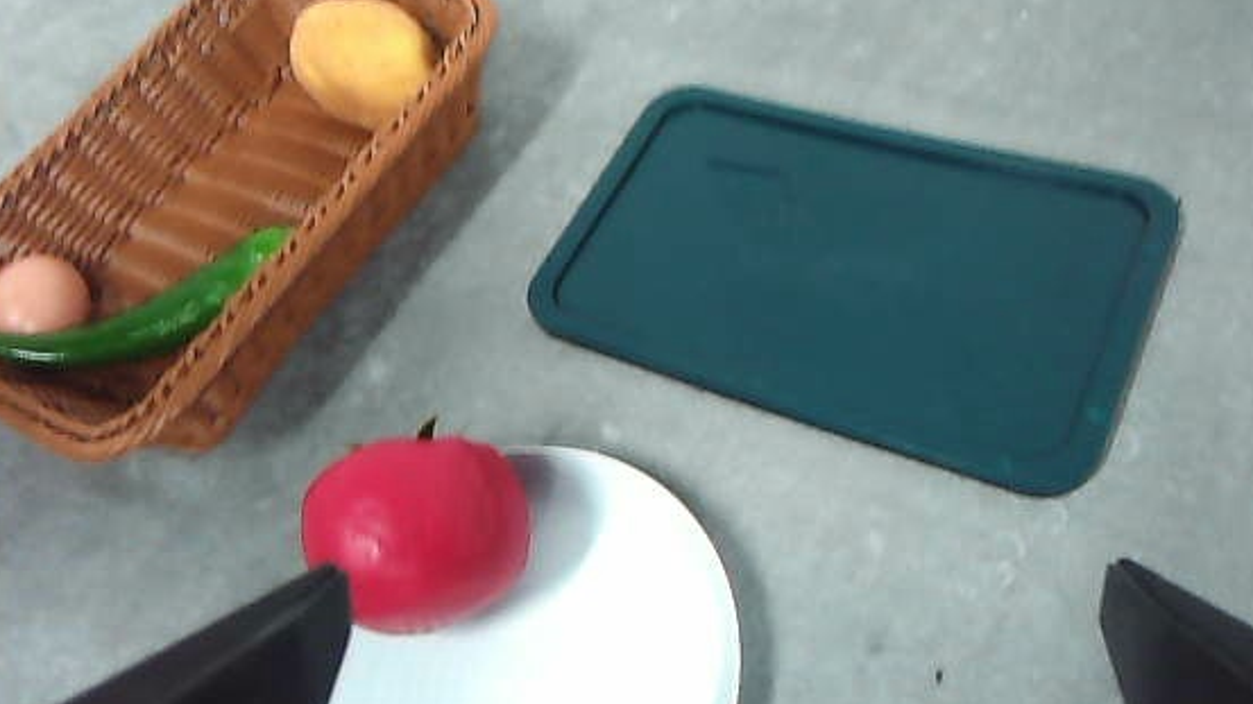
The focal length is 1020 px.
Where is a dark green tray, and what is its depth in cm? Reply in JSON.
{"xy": [866, 284], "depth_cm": 45.6}
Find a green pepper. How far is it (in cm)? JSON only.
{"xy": [141, 320], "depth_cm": 47.3}
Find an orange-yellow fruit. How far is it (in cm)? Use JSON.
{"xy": [361, 57], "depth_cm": 50.6}
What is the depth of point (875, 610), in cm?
38.3
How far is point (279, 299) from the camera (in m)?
0.462
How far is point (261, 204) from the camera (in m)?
0.549
